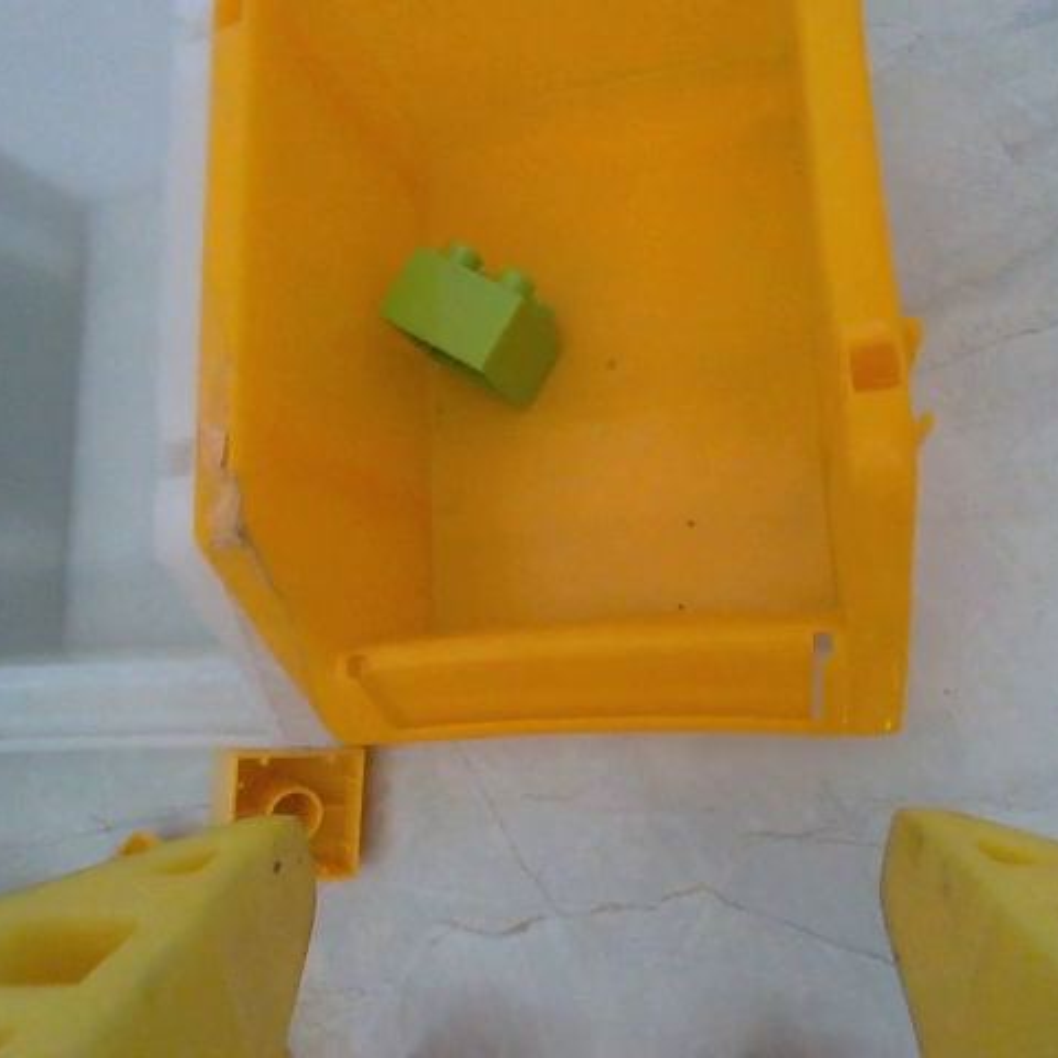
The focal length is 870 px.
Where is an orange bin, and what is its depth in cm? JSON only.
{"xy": [671, 545], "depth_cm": 20.6}
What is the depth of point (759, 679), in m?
0.161
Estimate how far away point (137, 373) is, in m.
0.260
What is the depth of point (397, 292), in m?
0.199
